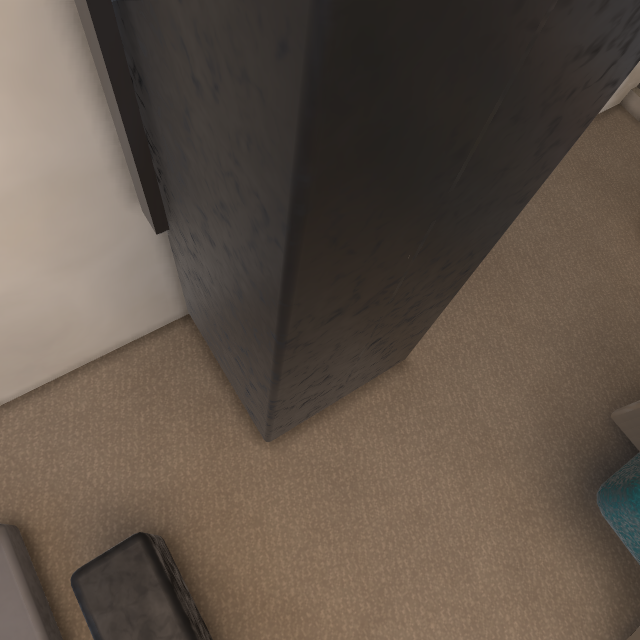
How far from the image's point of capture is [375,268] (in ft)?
2.42

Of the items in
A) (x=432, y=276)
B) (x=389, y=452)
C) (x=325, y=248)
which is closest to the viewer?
(x=325, y=248)

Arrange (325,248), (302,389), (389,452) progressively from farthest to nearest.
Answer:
1. (389,452)
2. (302,389)
3. (325,248)

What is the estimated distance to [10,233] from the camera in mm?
961

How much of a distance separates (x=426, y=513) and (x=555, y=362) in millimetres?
705

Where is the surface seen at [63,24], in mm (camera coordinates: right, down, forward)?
(-362, -417, 709)

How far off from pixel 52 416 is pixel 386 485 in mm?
997

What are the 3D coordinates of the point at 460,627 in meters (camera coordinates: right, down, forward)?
(0.380, 0.831, 1.360)

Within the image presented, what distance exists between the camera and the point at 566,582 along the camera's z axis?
4.727ft

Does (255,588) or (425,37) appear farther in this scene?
(255,588)

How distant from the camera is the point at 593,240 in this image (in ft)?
6.52

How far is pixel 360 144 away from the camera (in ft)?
1.45

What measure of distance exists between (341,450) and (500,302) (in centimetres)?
79.8

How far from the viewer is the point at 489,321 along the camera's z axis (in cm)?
177.3

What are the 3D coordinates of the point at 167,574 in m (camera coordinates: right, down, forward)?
(-0.342, 0.570, 1.126)

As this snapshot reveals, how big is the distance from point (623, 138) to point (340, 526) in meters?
2.08

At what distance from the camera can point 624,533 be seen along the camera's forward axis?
3.885 feet

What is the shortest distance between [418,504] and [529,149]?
1108 mm

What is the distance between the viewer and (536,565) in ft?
4.76

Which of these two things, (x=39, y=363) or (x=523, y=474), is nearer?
(x=39, y=363)

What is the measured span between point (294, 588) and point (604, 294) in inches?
58.84

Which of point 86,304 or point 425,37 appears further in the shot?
point 86,304

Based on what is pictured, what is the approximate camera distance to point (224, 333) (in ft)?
3.92
